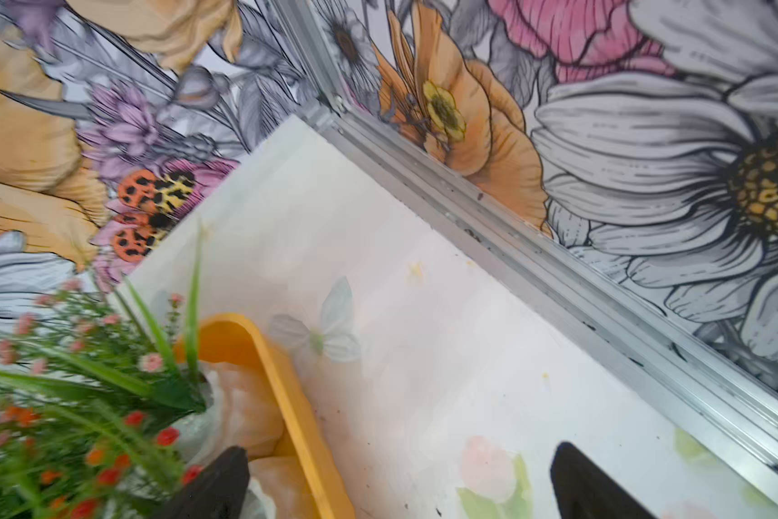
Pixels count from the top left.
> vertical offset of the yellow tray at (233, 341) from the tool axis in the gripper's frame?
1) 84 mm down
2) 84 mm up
1) 84 mm down
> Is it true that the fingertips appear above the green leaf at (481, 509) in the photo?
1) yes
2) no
1) yes
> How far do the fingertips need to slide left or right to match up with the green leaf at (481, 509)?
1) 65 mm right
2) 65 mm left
1) 65 mm right
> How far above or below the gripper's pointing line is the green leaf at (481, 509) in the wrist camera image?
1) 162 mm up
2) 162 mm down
2) 162 mm down
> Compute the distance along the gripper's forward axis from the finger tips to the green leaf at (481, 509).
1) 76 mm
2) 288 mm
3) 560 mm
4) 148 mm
1) 76 mm
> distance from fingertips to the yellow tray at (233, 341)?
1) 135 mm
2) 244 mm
2) 244 mm
